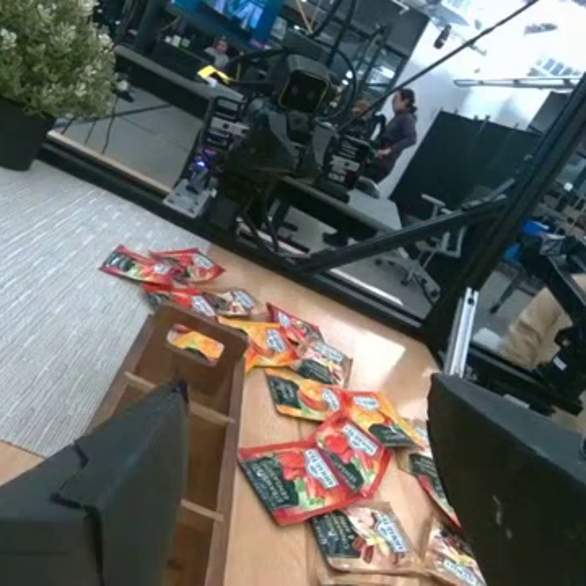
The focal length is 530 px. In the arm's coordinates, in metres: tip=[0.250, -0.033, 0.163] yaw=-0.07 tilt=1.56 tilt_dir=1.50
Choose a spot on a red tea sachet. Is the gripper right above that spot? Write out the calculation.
Red tea sachet: pixel (301, 489)
Where the gripper would land: below the image
Offset right in the image ≈ 0.104 m
Offset up in the image ≈ 0.192 m
Image right, in the arm's axes = (cos(yaw), sin(yaw)) = (cos(-0.07), sin(-0.07)) = (0.998, -0.070)
Image up, in the arm's axes = (-sin(yaw), cos(yaw)) = (0.070, 0.998)
Move = offset right · image right + offset up · image up = 0.104 · (0.998, -0.070) + 0.192 · (0.070, 0.998) = (0.117, 0.184) m
Goal = tip + move = (0.250, -0.033) + (0.117, 0.184) = (0.367, 0.151) m
Length of the move = √(0.117² + 0.184²) = 0.218 m
Lined up (within 0.02 m)? 0.218 ≥ 0.02, so no
